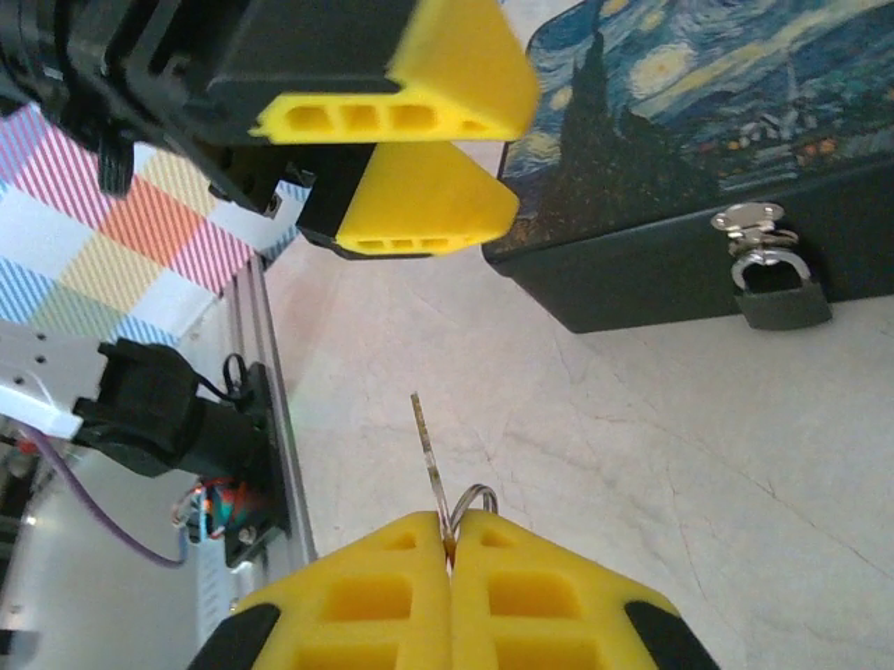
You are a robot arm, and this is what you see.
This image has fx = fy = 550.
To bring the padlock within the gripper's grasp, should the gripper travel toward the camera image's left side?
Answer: no
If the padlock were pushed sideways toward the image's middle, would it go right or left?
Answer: left
